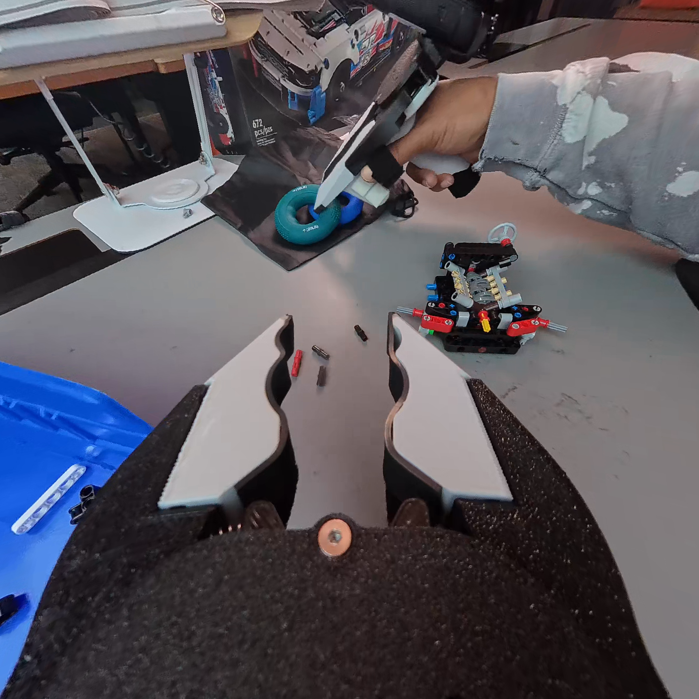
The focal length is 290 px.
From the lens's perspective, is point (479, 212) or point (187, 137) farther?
point (187, 137)

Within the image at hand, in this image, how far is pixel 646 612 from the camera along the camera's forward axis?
14.0 cm

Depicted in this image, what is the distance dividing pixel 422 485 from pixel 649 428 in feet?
0.728

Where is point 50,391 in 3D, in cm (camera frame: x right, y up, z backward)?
(-11.0, -1.5, -10.8)

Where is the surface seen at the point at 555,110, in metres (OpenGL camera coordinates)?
(0.161, 0.187, -0.230)

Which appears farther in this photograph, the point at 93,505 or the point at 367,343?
the point at 367,343

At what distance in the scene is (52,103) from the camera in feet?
0.903

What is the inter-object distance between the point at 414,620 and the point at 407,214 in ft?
1.261

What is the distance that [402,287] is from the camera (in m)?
0.285

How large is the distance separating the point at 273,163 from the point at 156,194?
0.538 feet

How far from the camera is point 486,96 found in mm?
241

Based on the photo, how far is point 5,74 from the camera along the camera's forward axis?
0.235 m

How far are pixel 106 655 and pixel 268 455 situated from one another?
0.121 feet

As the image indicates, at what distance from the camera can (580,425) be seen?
7.75 inches

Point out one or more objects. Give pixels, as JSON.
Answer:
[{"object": "red pin", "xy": [297, 363]}]

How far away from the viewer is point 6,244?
0.350 meters

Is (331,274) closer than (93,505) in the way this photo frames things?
No

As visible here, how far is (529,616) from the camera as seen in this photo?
0.141 ft
